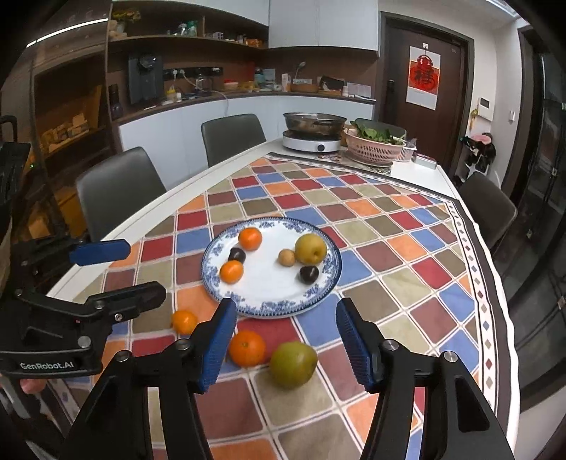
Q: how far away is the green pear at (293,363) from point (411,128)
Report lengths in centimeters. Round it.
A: Approximately 244 cm
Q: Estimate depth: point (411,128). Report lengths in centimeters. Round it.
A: Approximately 177 cm
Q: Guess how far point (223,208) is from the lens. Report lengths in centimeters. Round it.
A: Approximately 48 cm
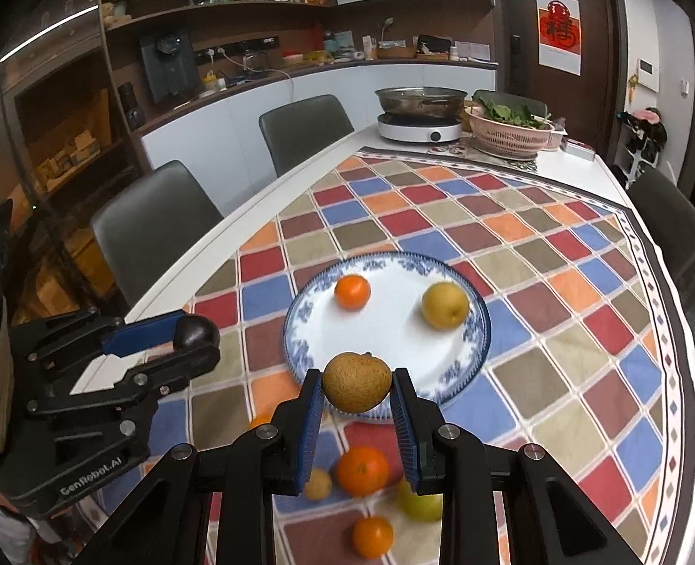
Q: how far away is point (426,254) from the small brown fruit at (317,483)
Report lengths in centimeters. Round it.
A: Approximately 31 cm
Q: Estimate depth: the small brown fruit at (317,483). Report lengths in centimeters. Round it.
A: Approximately 18 cm
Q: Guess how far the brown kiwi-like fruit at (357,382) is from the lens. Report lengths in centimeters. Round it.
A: Approximately 11 cm
